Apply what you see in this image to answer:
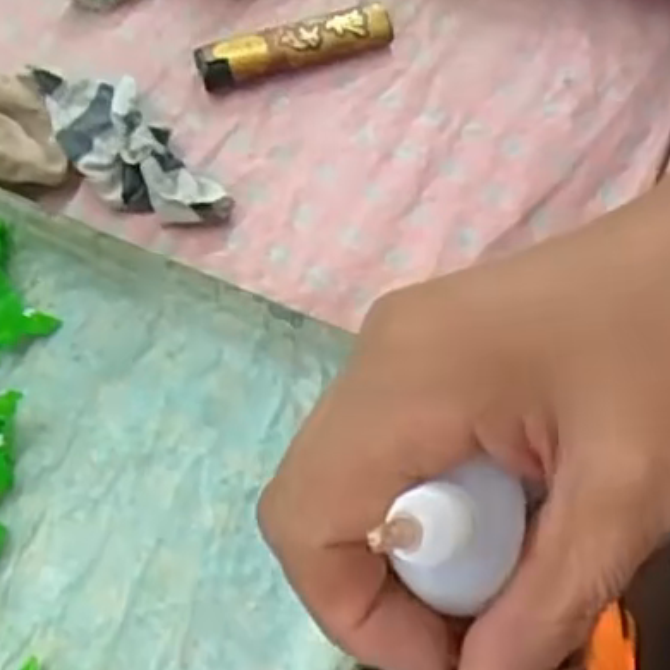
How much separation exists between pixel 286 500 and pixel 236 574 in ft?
0.386

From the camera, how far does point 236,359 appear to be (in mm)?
357

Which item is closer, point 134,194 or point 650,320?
point 650,320

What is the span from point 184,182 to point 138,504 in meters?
0.120

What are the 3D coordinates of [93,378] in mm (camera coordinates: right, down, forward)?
(-82, 15, 357)

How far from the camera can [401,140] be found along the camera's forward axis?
411 mm

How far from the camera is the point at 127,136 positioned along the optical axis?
384 millimetres

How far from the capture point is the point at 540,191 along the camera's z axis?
40.3cm

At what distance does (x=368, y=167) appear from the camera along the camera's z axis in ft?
1.329

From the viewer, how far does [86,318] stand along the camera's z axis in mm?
365

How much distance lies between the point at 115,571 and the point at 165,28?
0.225 meters

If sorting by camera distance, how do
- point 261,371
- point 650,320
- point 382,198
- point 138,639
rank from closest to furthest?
point 650,320 < point 138,639 < point 261,371 < point 382,198

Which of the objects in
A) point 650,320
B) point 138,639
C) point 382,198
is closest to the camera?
point 650,320

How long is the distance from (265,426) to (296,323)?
0.035 meters

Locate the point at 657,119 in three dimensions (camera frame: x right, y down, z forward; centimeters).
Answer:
(12.7, -8.5, 42.0)

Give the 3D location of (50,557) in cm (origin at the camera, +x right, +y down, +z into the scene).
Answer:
(-8.9, 6.9, 33.1)

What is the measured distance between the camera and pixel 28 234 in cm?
36.9

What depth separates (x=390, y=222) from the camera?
1.290ft

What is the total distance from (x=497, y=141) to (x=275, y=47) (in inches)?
3.80

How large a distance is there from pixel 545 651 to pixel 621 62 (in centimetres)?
27.6

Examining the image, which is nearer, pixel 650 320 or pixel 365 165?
pixel 650 320

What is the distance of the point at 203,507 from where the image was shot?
1.111ft

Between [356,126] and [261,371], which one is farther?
[356,126]
